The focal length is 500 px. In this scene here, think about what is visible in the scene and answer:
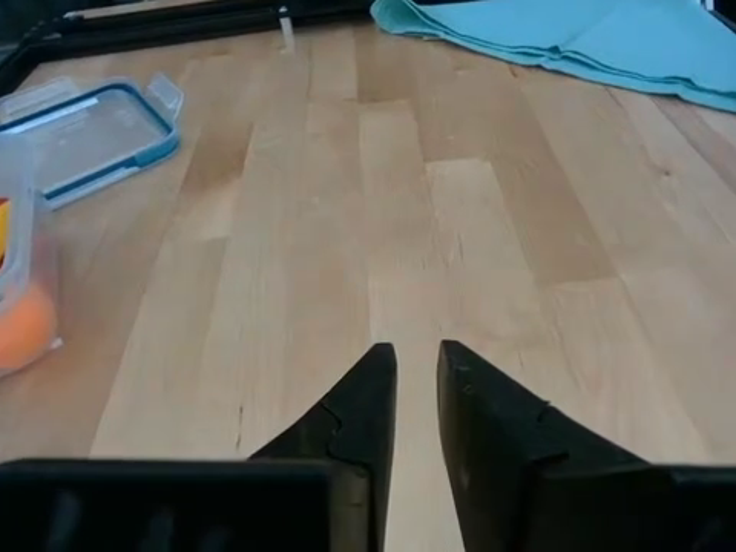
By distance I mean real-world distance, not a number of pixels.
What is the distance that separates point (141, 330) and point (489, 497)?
0.261 m

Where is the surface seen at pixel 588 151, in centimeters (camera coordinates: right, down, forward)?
(15.8, -9.0, 35.5)

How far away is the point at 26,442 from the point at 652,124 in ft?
1.464

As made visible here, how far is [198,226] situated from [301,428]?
1.002 feet

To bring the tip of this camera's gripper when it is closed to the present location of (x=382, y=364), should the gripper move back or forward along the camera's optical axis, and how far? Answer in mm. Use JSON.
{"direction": "back", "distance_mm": 17}

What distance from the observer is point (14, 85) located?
55.3cm

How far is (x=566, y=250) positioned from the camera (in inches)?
11.47

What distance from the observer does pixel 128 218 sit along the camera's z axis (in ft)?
1.190

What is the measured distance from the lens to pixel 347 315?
10.91 inches

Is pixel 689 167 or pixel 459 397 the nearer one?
pixel 459 397

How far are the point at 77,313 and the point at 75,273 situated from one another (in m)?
0.039

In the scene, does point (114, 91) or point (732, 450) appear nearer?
point (732, 450)

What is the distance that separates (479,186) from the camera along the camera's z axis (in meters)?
0.342

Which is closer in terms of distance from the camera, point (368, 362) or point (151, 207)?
point (368, 362)

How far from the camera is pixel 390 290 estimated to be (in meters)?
0.285

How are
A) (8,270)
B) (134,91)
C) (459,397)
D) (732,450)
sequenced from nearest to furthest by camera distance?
(459,397)
(732,450)
(8,270)
(134,91)

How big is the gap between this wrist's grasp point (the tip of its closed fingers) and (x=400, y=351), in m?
0.148

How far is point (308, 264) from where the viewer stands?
30.8 centimetres

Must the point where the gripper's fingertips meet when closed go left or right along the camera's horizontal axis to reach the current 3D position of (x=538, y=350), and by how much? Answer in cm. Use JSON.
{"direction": "right", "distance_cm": 7.4}

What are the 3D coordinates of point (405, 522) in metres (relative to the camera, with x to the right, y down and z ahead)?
(0.015, 0.100, 0.199)

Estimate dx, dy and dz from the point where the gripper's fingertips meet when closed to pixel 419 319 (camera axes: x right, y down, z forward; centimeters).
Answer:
(1.7, 0.3, 15.9)

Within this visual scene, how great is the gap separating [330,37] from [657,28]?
0.323 meters

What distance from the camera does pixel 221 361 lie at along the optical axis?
26.5 centimetres

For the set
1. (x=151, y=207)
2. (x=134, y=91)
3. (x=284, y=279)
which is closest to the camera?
(x=284, y=279)

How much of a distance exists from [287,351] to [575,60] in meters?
0.365

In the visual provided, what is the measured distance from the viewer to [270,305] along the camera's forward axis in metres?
0.288

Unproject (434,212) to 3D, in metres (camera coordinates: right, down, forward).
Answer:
(0.044, -0.042, 0.328)
